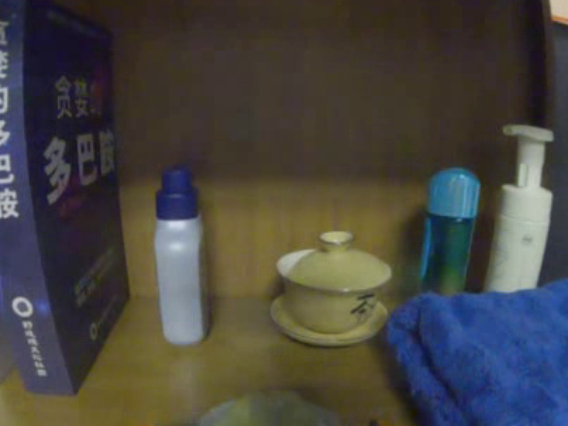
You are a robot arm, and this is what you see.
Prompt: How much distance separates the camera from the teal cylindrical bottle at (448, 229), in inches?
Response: 12.0 inches.

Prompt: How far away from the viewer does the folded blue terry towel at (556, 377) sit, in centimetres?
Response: 18.4 centimetres.

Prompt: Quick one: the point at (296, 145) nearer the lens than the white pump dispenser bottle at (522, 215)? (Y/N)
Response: N.

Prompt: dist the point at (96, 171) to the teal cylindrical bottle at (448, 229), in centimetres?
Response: 25.3 centimetres.

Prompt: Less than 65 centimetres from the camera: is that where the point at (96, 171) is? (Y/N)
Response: Y.

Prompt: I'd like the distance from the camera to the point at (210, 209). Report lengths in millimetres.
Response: 380 millimetres.

